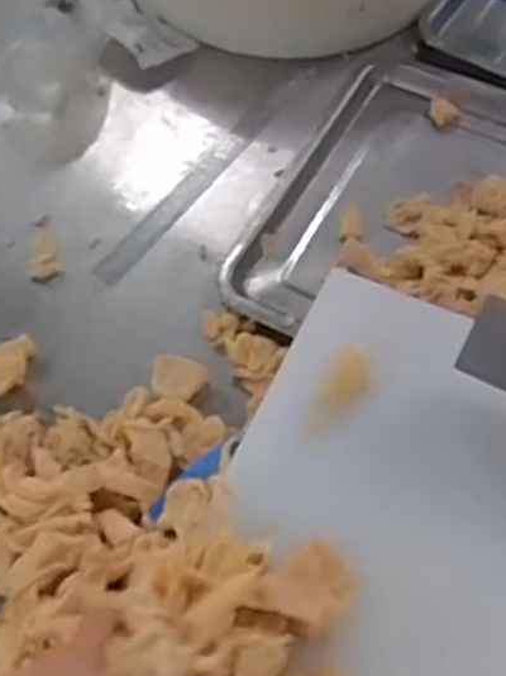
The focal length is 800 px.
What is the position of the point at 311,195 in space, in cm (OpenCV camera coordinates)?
(5.7, -13.8, 76.6)

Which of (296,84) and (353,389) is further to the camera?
(296,84)

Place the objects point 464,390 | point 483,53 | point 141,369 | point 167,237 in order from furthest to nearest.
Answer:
point 483,53 → point 167,237 → point 141,369 → point 464,390

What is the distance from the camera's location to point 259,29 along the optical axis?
84.9cm

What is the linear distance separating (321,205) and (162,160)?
173 mm

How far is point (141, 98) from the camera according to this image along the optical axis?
0.84 meters

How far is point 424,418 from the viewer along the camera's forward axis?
0.57m

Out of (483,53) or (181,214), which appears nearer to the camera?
(181,214)

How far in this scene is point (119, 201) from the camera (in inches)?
31.67

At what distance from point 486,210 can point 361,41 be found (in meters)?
0.27

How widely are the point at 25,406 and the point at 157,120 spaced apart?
0.33m

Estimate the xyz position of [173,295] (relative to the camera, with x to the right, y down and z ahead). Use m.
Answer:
(-0.072, -0.040, 0.731)

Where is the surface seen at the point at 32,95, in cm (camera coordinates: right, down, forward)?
(-23.0, -25.3, 83.0)

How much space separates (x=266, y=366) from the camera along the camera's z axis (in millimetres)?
683

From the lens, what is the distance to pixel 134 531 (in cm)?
54.6

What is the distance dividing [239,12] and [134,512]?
533 millimetres

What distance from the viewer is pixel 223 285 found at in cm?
71.0

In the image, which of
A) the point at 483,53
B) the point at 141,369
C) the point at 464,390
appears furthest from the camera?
the point at 483,53

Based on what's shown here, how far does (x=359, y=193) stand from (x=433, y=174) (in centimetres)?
8.4

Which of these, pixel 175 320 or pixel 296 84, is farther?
pixel 296 84

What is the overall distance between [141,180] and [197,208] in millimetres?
72

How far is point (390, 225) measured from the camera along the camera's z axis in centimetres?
74.8

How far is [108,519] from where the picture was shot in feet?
1.85
